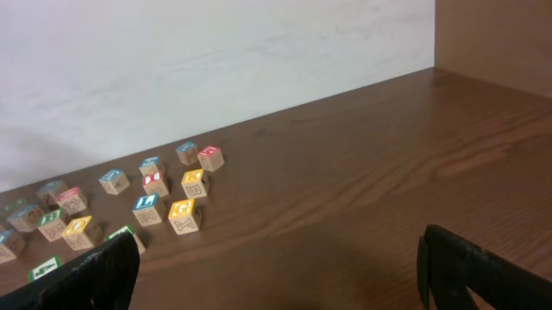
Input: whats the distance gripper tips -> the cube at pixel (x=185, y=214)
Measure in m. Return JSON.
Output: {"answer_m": 0.273}
